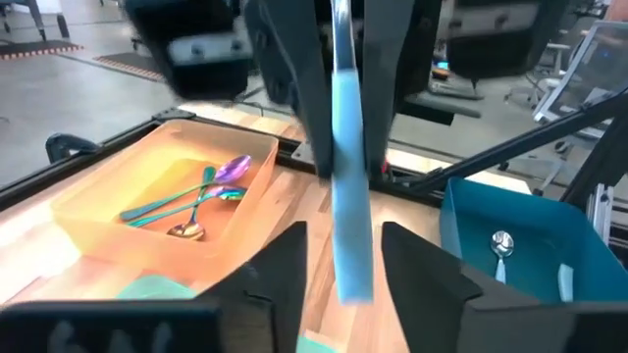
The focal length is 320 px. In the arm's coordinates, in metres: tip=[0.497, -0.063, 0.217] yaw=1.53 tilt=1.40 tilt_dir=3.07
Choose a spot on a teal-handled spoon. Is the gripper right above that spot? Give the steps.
Teal-handled spoon: pixel (348, 197)
Where the gripper would land: (346, 235)
Gap right in the picture ≈ -0.002 m
Gap up in the picture ≈ 0.000 m
Picture right, in the arm's axes = (cos(yaw), sin(yaw)) = (cos(1.53), sin(1.53)) = (0.041, 0.999)
Picture up, in the arm's axes = (-sin(yaw), cos(yaw)) = (-0.999, 0.041)
Move = gap right × picture right + gap up × picture up = -0.002 × (0.041, 0.999) + 0.000 × (-0.999, 0.041) = (0.000, -0.002) m
Goal = tip + move = (0.497, -0.063) + (0.000, -0.002) = (0.497, -0.065) m
Distance to move = √(0.000² + (-0.002)²) = 0.002 m
Lined up (within 0.02 m)? 0.002 < 0.02, so yes
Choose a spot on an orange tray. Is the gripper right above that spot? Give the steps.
Orange tray: pixel (109, 200)
Where the gripper would land: (346, 235)
Gap right in the picture ≈ -0.247 m
Gap up in the picture ≈ 0.248 m
Picture right, in the arm's axes = (cos(yaw), sin(yaw)) = (cos(1.53), sin(1.53)) = (0.041, 0.999)
Picture up, in the arm's axes = (-sin(yaw), cos(yaw)) = (-0.999, 0.041)
Move = gap right × picture right + gap up × picture up = -0.247 × (0.041, 0.999) + 0.248 × (-0.999, 0.041) = (-0.258, -0.237) m
Goal = tip + move = (0.497, -0.063) + (-0.258, -0.237) = (0.239, -0.300) m
Distance to move = √((-0.258)² + (-0.237)²) = 0.350 m
Lined up (within 0.02 m)? 0.350 ≥ 0.02, so no
